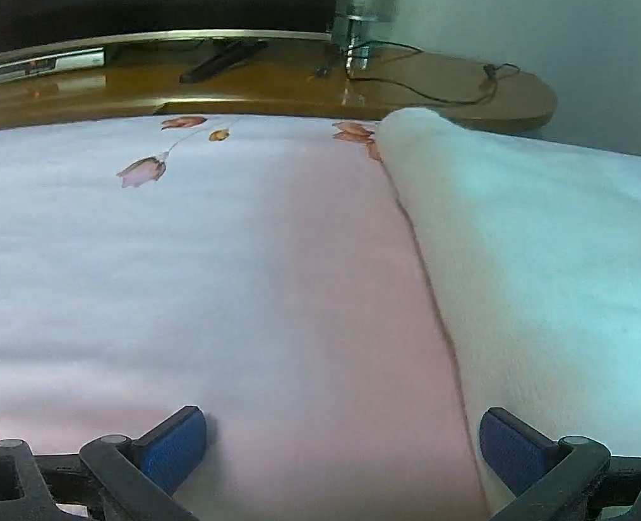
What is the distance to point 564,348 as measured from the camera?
0.153 m

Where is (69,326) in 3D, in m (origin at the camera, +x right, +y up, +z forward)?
(-0.104, -0.025, 0.175)

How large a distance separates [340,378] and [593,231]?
14.9 centimetres

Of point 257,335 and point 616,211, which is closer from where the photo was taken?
point 257,335

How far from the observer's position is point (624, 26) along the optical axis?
36.13 inches

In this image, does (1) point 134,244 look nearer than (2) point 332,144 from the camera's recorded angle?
Yes

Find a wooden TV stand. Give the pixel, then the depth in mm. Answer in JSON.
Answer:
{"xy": [282, 79], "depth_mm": 702}

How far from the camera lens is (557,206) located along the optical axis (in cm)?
22.3

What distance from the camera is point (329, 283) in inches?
8.33

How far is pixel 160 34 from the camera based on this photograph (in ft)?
2.284

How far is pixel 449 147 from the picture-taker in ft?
0.835

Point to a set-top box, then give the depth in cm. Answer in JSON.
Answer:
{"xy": [39, 65], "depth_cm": 69.6}

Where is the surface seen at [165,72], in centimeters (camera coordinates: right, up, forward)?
(-25.2, 30.6, 69.9)

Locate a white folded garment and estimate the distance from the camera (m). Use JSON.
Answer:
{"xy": [566, 269], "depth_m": 0.186}

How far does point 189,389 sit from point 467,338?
10.4 cm

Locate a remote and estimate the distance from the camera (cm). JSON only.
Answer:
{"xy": [222, 60], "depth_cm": 71.9}

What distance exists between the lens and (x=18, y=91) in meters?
0.685

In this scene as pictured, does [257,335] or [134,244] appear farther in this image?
[134,244]

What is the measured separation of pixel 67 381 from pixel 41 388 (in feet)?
0.036

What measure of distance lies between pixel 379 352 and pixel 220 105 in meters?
0.540

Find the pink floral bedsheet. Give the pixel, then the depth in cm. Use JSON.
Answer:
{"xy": [124, 275], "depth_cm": 20.3}

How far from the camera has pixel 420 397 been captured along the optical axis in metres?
0.166
